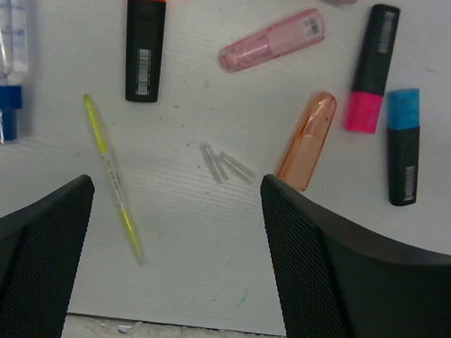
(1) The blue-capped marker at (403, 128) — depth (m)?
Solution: 0.30m
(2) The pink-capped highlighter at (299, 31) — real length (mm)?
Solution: 86mm
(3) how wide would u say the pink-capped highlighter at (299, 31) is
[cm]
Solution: 2cm
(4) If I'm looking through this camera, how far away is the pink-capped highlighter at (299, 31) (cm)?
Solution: 27cm
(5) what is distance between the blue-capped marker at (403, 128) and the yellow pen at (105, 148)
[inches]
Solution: 10in
